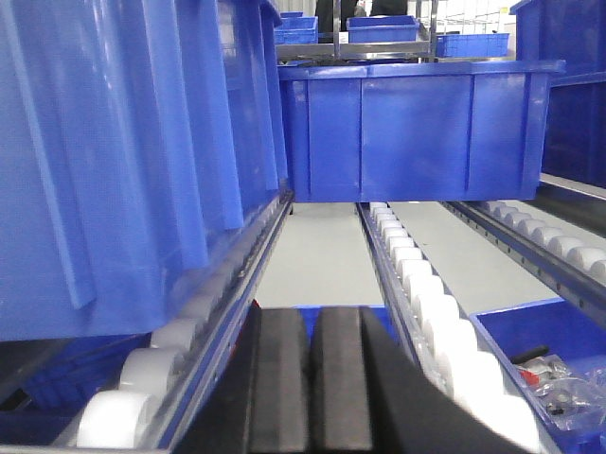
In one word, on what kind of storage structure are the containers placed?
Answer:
Rack
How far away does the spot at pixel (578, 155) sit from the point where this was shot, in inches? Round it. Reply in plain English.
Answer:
Looking through the camera, the spot at pixel (578, 155) is about 29 inches away.
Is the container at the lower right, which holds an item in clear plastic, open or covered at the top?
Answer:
The container at the lower right is open at the top.
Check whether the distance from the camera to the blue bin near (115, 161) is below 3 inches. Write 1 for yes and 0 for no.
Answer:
0
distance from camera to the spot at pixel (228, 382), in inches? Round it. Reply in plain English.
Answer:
From where the picture was taken, the spot at pixel (228, 382) is about 3 inches away.
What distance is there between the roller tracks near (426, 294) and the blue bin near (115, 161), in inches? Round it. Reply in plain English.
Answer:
Going straight from the roller tracks near (426, 294) to the blue bin near (115, 161) covers 9 inches.
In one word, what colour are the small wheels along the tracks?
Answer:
White
